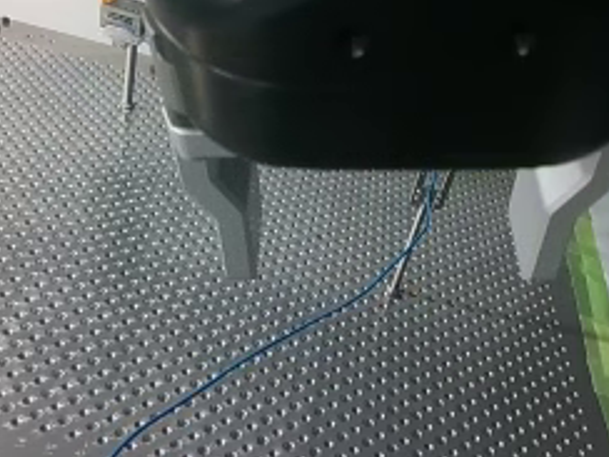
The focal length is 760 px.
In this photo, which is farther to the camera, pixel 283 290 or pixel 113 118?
pixel 113 118

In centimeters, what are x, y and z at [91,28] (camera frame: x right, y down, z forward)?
(-42.6, -39.9, 154.0)

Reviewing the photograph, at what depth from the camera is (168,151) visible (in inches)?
34.40

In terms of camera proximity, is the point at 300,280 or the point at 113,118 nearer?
the point at 300,280

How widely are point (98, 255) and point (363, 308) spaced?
0.248 meters

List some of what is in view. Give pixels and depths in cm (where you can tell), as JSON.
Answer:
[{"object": "cable", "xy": [268, 348]}, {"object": "slim post", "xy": [405, 250], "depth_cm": 73.9}]

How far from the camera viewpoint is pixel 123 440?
21.04 inches

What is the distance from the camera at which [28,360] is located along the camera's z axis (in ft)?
1.894

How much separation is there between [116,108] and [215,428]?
493 millimetres

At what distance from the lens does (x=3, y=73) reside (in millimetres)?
933

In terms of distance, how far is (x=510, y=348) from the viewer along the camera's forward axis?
0.713 m

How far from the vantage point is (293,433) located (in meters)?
0.573

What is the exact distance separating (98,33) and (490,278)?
1058 millimetres

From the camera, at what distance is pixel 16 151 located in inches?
31.68

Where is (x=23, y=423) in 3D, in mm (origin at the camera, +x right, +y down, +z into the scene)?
(-194, 135, 532)

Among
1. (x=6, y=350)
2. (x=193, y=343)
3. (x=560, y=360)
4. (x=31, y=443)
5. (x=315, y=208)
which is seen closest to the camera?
(x=31, y=443)

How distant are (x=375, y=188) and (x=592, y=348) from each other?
12.06 inches

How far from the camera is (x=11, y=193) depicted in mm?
743
